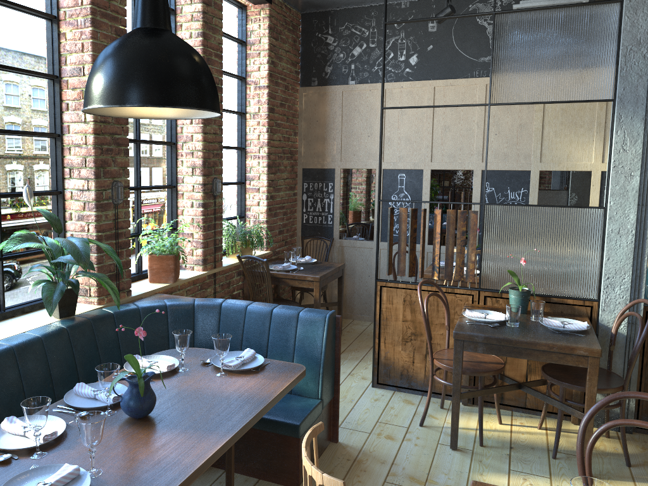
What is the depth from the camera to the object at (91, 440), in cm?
181.7
